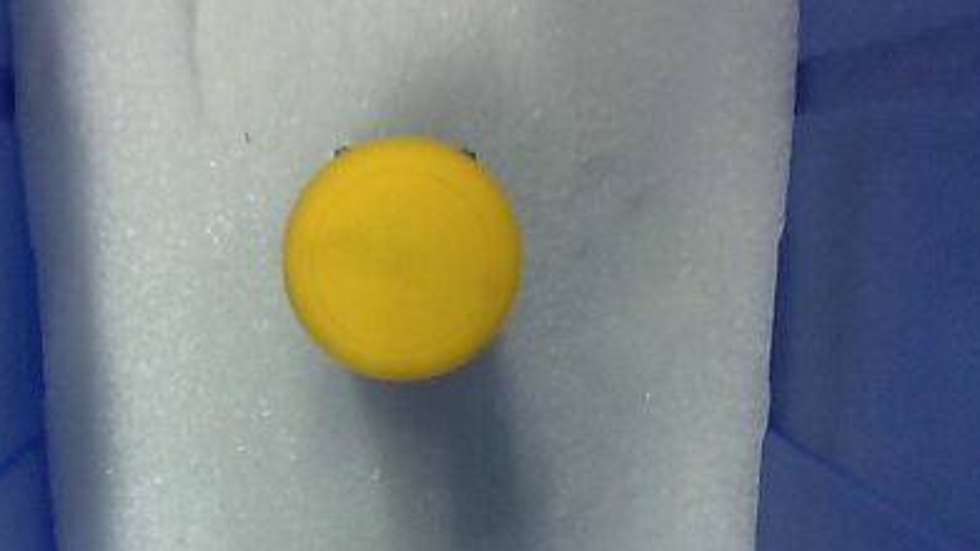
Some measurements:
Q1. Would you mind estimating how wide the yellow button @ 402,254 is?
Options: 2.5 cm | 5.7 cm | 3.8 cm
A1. 3.8 cm

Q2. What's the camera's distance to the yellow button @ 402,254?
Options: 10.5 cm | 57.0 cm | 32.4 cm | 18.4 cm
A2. 18.4 cm

